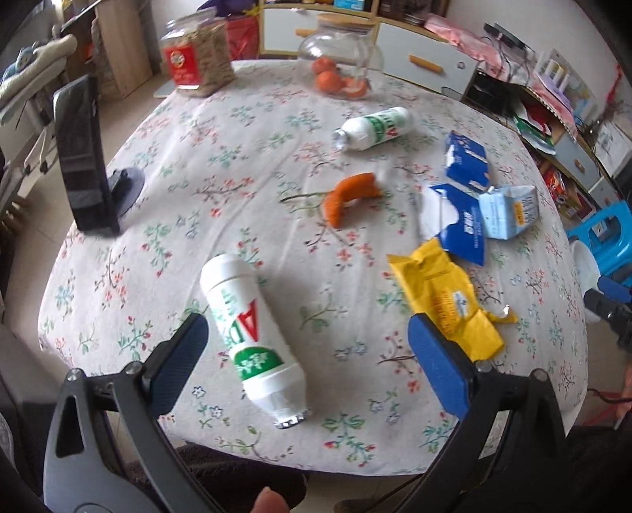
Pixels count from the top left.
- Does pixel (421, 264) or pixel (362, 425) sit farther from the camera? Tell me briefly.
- Pixel (421, 264).
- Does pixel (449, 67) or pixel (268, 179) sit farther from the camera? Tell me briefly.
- Pixel (449, 67).
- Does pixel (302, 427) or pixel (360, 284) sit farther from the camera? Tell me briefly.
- Pixel (360, 284).
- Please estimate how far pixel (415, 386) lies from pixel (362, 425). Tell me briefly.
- Roughly 5.1 centimeters in a straight line.
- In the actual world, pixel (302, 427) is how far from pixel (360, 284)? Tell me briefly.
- Somewhere around 11.7 centimeters.
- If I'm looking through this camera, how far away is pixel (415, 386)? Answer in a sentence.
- It's roughly 14.9 centimeters from the lens.
